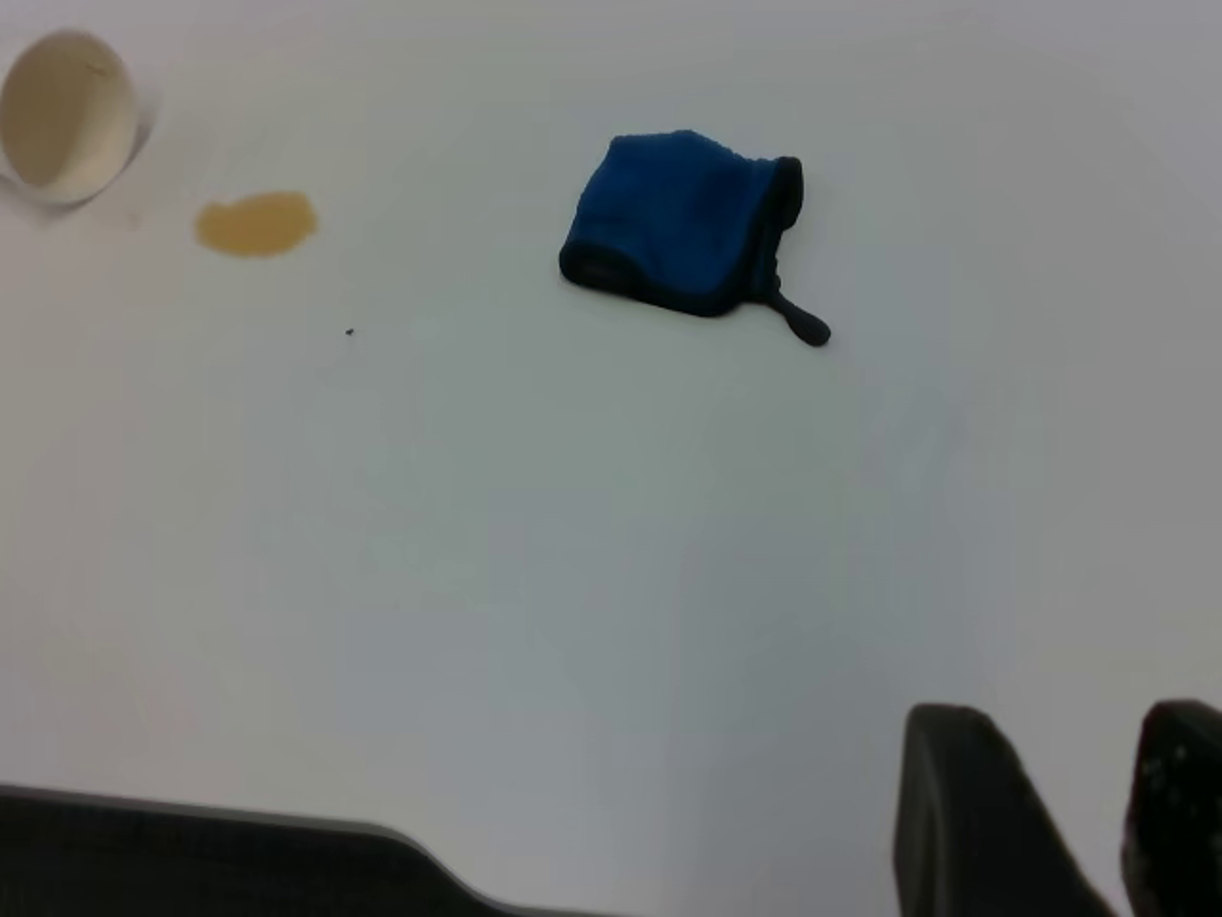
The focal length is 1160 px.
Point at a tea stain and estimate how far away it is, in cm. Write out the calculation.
Pixel: (258, 226)
Endpoints: (195, 224), (316, 224)
Size in the image = 316 - 195 = 121 px
Actual size ≈ 6.6 cm
Distance = focal length · actual size / size in the image = 1160 · 6.6 / 121 = 63.3 cm
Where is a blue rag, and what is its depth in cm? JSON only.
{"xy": [678, 251], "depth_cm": 61.6}
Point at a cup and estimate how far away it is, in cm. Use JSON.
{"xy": [67, 115], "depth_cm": 65.7}
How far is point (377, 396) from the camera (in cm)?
57.6
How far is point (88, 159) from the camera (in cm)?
66.5
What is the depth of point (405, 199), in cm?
65.2
